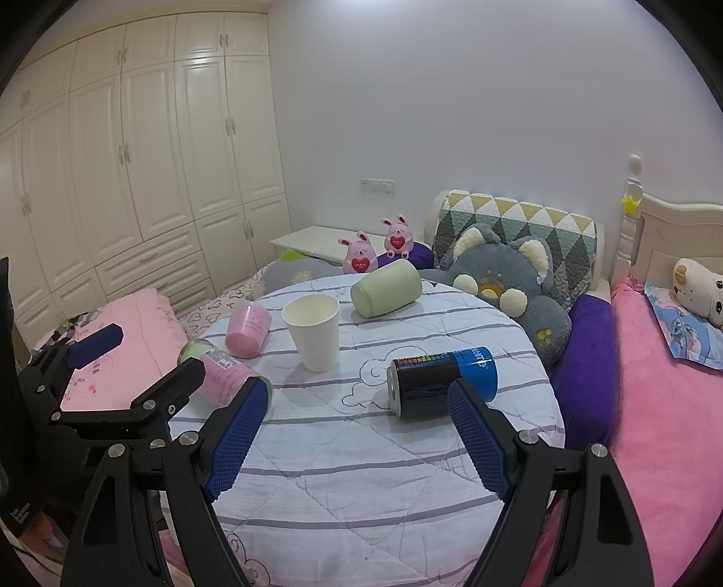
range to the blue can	0.261 meters
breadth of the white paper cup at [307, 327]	0.059 meters
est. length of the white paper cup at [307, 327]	0.100 meters
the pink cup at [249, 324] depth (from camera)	0.390 meters
